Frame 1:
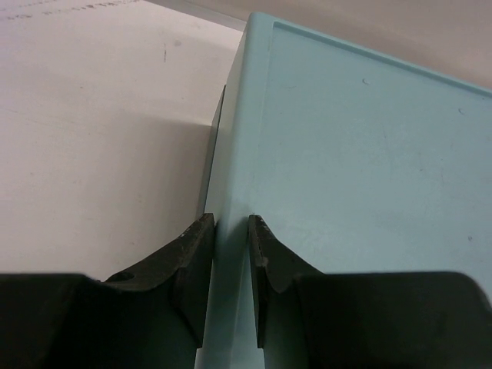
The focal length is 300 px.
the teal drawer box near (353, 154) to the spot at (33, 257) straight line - 27.9 centimeters
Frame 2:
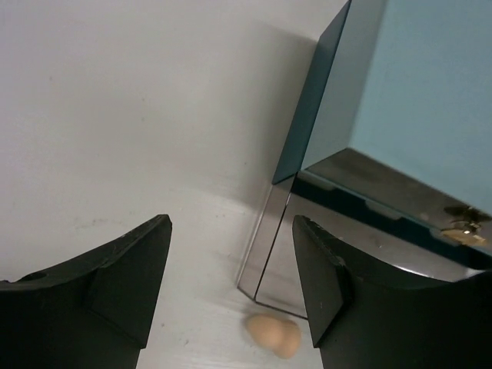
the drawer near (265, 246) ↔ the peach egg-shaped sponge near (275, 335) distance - 9.5 centimeters
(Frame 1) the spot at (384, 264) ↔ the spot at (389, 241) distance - 1.4 centimeters
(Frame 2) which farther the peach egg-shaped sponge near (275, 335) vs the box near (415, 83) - The peach egg-shaped sponge
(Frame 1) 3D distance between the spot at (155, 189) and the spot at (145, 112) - 8.6 centimeters
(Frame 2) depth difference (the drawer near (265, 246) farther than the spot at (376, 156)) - 13.2 centimeters
